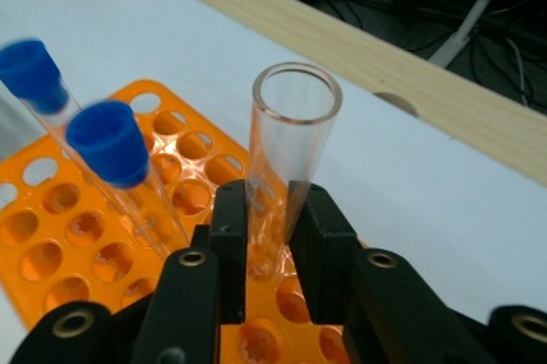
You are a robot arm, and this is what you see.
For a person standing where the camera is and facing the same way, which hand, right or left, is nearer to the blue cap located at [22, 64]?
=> Left
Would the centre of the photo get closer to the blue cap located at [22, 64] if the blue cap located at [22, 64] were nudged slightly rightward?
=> Yes
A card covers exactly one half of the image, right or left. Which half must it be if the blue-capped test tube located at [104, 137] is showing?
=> Right
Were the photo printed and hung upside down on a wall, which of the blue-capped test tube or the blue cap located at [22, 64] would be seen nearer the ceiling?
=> The blue-capped test tube
